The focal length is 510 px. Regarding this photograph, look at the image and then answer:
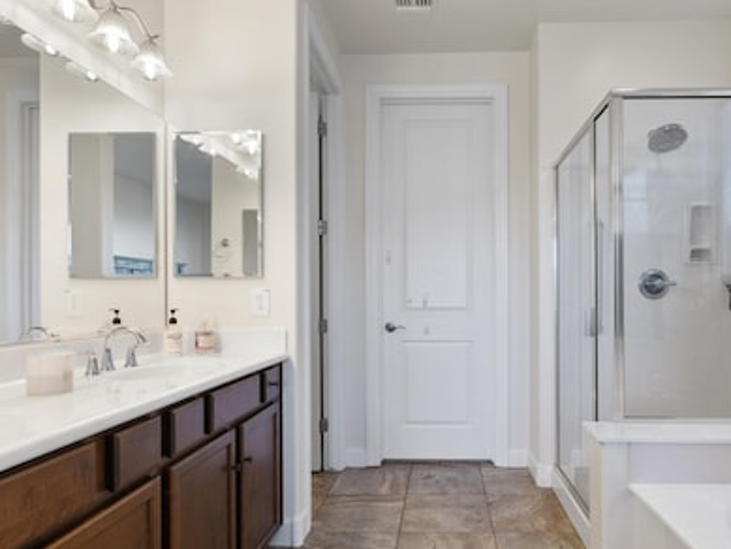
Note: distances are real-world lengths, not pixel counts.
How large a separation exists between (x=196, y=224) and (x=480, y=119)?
6.08 ft

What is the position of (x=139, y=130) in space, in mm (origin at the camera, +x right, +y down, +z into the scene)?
(-886, -572, 2267)

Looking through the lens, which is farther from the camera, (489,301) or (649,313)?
(489,301)

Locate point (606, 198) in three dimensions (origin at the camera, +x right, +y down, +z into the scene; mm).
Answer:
(971, -303, 1957)

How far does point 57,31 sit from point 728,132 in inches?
99.4

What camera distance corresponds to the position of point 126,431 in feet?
3.81

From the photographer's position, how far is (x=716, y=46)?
2699 mm

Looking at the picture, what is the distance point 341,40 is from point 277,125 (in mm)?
1134

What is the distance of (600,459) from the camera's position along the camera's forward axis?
5.18 ft

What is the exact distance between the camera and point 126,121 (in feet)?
7.21

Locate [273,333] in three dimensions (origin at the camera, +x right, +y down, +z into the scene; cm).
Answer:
(-37, 26, 226)

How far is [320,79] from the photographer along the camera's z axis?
3.02 m

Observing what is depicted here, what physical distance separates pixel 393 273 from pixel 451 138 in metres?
0.93

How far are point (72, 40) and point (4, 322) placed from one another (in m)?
0.98

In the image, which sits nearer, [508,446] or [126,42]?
[126,42]

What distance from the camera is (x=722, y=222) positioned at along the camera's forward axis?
2.07 meters

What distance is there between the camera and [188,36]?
2.42 metres

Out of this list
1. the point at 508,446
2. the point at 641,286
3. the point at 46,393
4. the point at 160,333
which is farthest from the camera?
the point at 508,446

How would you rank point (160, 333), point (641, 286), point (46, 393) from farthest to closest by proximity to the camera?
point (160, 333) → point (641, 286) → point (46, 393)

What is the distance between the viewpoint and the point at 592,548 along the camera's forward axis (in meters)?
1.68

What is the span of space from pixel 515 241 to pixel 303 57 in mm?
1563

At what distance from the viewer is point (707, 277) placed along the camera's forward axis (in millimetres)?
2046
